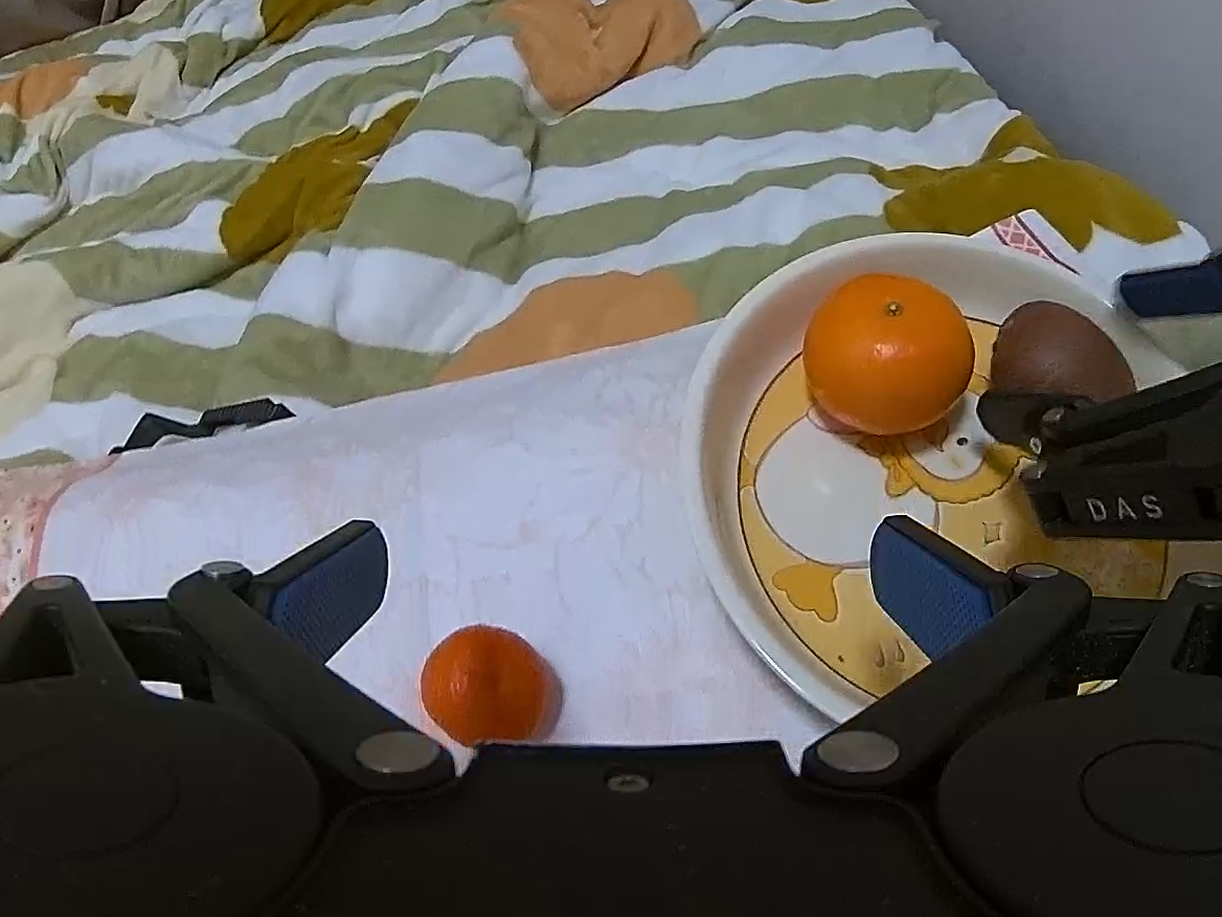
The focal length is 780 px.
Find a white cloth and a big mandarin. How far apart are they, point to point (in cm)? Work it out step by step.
White cloth: pixel (527, 511), depth ≈ 26.2 cm
Big mandarin: pixel (887, 353), depth ≈ 24.4 cm
Offset in the image plane ≈ 13.0 cm
Depth offset = 26.2 − 24.4 = 1.8 cm
Total distance = √(offset in the image plane² + depth offset²) = √(13.0² + 1.8²) = 13.1 cm
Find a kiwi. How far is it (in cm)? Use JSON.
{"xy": [1061, 354], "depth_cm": 23.8}
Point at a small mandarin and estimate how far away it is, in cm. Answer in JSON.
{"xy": [487, 684], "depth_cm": 19.6}
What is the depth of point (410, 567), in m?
0.248
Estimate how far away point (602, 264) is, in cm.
58.5
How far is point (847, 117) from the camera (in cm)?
70.6
